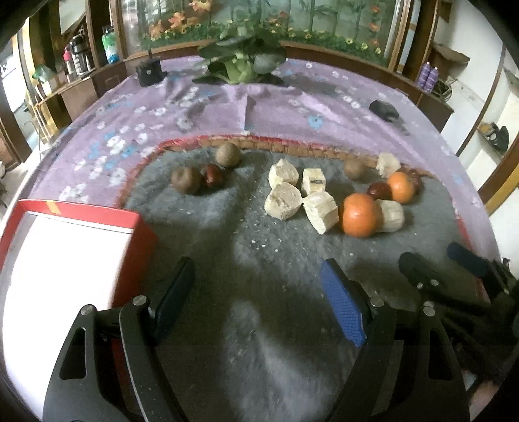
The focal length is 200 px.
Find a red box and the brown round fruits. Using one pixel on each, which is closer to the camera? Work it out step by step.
Red box: at (97, 221), depth: about 10.6 cm
Brown round fruits: at (228, 155), depth: about 16.6 cm
Comparison: 10.6 < 16.6
Closer to the camera: red box
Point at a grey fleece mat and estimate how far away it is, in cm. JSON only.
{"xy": [259, 292], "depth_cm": 12.0}
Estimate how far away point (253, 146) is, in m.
0.191
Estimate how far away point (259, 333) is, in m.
0.105
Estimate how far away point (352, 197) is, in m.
0.136
